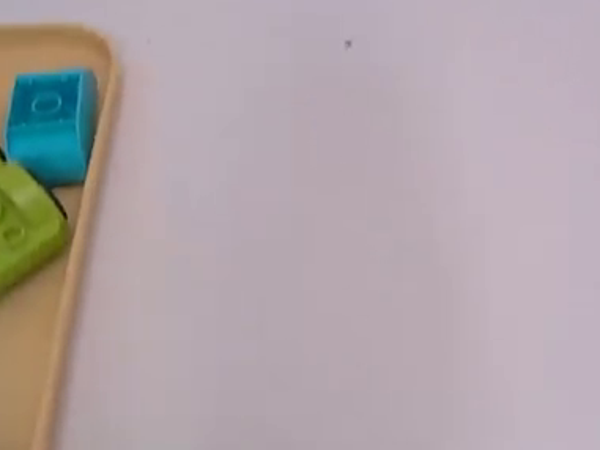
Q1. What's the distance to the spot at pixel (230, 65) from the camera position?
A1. Looks like 32.9 cm.

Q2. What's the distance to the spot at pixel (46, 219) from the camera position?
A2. Looks like 24.8 cm.

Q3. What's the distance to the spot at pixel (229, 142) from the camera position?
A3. Looks like 29.8 cm.

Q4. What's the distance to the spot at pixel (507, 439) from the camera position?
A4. Looks like 21.1 cm.

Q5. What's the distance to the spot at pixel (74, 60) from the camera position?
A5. Looks like 33.0 cm.

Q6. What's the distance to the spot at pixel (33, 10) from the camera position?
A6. Looks like 36.0 cm.

